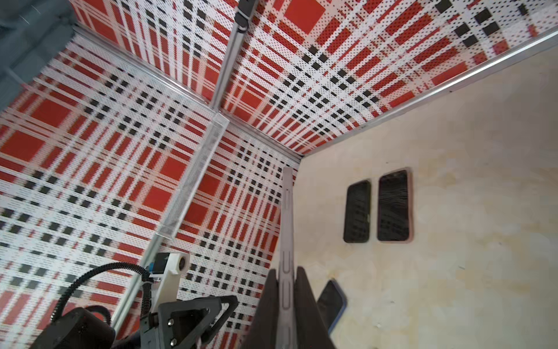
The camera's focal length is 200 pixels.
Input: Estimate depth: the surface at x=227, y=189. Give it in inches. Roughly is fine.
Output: 32 in
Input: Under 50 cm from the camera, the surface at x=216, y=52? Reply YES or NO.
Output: NO
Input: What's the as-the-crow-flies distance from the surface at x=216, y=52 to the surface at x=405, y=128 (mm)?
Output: 567 mm
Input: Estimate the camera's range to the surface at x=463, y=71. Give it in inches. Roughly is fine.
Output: 17 in
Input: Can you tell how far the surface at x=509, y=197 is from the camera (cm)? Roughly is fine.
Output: 28 cm
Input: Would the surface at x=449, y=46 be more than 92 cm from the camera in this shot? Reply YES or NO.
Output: NO
